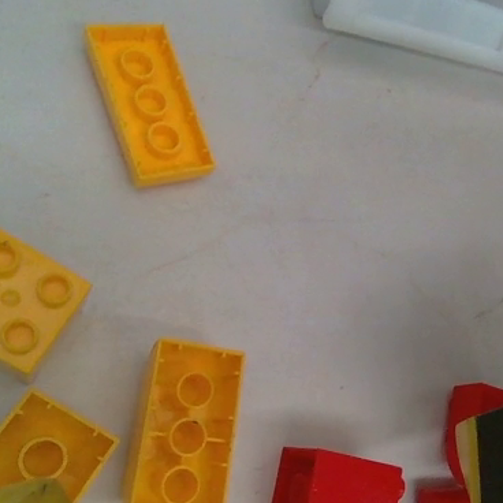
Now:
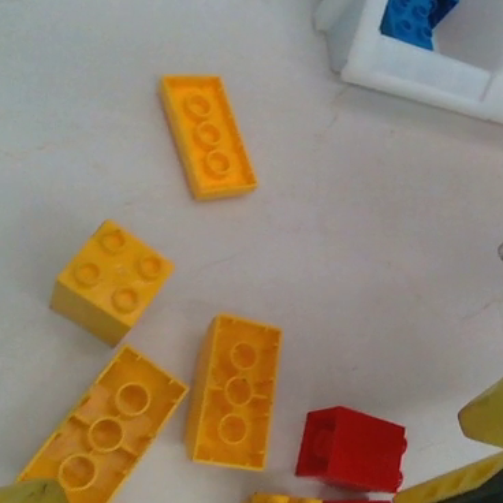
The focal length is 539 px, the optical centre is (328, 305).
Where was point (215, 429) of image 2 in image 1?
[156, 488]
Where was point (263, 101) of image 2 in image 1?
[225, 56]
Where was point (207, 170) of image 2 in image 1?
[148, 148]
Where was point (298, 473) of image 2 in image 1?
out of view
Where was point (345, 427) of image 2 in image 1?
[324, 475]
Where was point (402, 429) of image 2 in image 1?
[398, 470]
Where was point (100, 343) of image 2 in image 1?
[7, 382]
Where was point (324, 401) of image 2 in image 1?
[304, 431]
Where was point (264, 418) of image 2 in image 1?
[221, 470]
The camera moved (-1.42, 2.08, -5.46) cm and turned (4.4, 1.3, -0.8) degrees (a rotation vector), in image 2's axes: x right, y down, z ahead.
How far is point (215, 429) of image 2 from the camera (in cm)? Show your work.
Same point in image 1: (156, 488)
Lens distortion: small
Without the rotation = (156, 488) rotated by (-4.4, -1.3, 0.8) degrees = (134, 535)
Shift in y = 535 − 429 = 106 px
Pixels from centre = 535 − 305 = 230 px
Depth = (focal length × move down − pixels from centre × move ahead) / shift = (539 × 2.08 − 230 × (-5.46)) / 106 = (1121.12 − (-1255.8)) / 106 = 2376.92 / 106 = 22.4 cm
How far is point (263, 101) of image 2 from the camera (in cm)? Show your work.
Same point in image 1: (225, 56)
Lens distortion: small
Without the rotation = (225, 56) rotated by (-4.4, -1.3, 0.8) degrees = (219, 102)
Shift in x = 219 − 263 = -44 px
Pixels from centre = 219 − 328 = -109 px
Depth = (focal length × move right − pixels from centre × move ahead) / shift = (539 × (-1.42) − (-109) × (-5.46)) / (-44) = (-765.38 − 595.14) / (-44) = -1360.52 / (-44) = 30.9 cm
